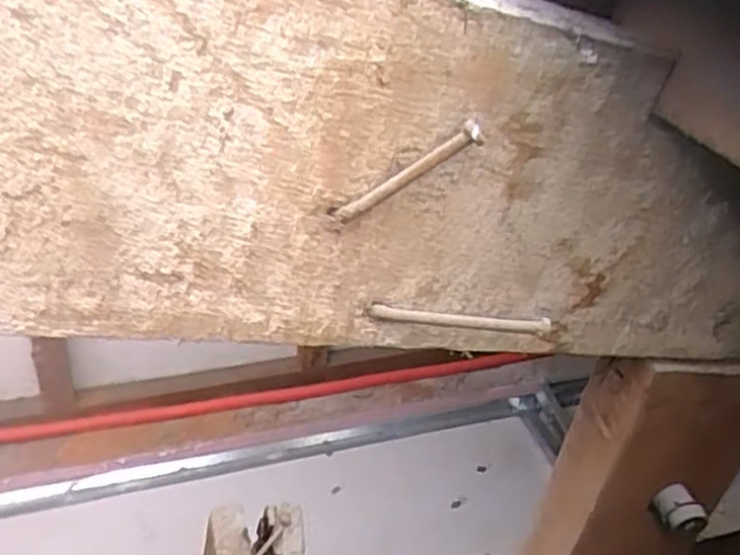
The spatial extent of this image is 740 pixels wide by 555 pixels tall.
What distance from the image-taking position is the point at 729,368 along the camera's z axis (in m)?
0.44

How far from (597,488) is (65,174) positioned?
1.230 feet

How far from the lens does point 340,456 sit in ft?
4.46

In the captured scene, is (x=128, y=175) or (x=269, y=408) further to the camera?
(x=269, y=408)

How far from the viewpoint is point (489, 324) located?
317mm

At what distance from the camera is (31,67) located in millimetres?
221

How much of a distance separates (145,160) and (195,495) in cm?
113.4

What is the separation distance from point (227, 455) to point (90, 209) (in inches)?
44.05

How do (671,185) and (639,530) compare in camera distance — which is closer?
(671,185)

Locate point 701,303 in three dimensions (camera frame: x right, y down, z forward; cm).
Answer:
(17.2, 1.3, 39.5)

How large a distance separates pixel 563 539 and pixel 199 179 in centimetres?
38.0

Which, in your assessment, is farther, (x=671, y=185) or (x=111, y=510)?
(x=111, y=510)

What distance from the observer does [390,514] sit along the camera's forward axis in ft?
4.23

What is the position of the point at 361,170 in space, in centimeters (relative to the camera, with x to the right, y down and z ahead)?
(-0.3, -3.9, 27.7)

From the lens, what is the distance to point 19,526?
1201mm

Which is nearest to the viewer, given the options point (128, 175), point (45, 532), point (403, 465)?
point (128, 175)

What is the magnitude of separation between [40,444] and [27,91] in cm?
116.5

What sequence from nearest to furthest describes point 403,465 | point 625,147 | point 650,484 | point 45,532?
point 625,147, point 650,484, point 45,532, point 403,465

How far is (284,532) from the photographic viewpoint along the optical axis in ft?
1.62

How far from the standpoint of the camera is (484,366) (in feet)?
4.81

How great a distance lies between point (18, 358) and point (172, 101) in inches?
42.88

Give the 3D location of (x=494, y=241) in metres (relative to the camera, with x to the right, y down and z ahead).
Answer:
(0.052, -0.015, 0.320)

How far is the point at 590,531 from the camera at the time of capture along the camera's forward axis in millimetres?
504
